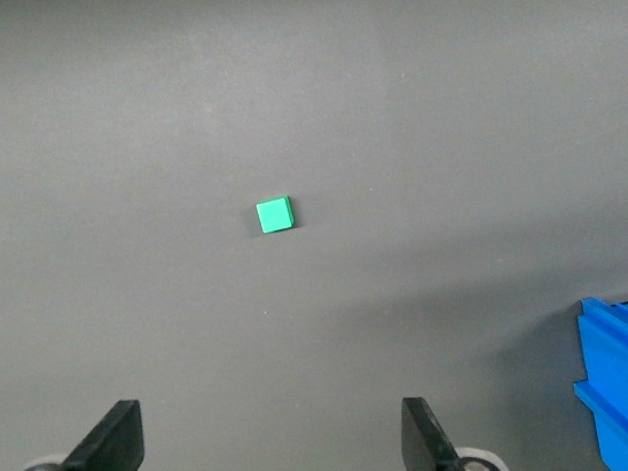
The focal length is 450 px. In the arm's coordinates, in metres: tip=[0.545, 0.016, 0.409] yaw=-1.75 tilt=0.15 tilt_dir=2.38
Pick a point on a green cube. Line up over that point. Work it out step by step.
Green cube: pixel (274, 214)
Where the gripper would land: (319, 240)
Gap right in the picture ≈ -0.054 m
Gap up in the picture ≈ 0.036 m
Picture right, in the arm's axes = (cos(yaw), sin(yaw)) = (cos(-1.75), sin(-1.75)) = (-0.178, -0.984)
Picture up, in the arm's axes = (-sin(yaw), cos(yaw)) = (0.984, -0.178)
Move = gap right · picture right + gap up · picture up = -0.054 · (-0.178, -0.984) + 0.036 · (0.984, -0.178) = (0.045, 0.047) m
Goal = tip + move = (0.545, 0.016) + (0.045, 0.047) = (0.590, 0.063) m
Distance to move = √(0.045² + 0.047²) = 0.065 m
Lined up to begin with (within 0.02 m)? 0.065 ≥ 0.02, so no
